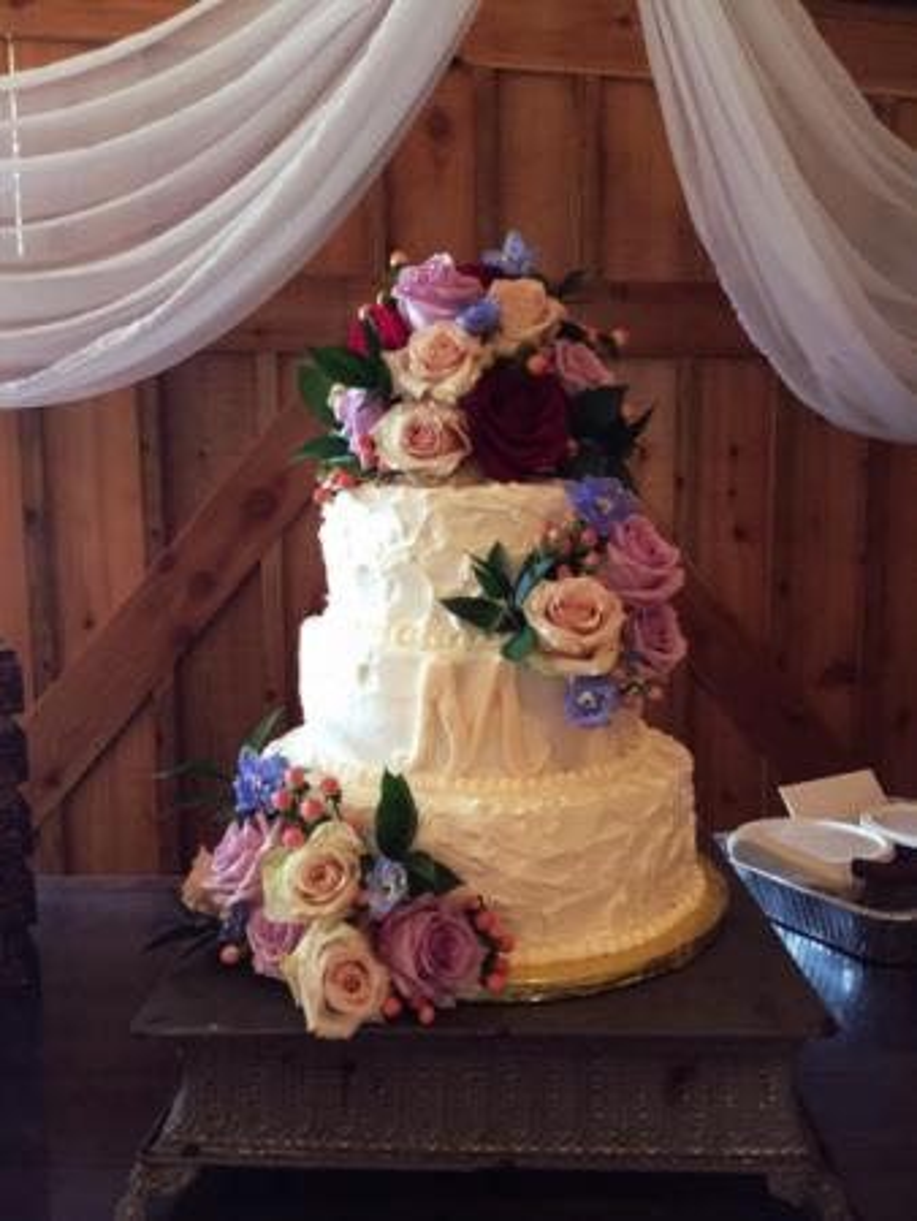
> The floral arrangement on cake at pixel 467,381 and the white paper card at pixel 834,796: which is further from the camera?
the white paper card
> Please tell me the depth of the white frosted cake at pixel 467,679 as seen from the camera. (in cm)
106 centimeters
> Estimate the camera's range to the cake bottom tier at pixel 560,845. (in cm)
105 centimeters
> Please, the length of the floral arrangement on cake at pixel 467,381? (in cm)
19 centimeters
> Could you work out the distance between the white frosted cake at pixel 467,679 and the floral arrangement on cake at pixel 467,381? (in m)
0.17 meters
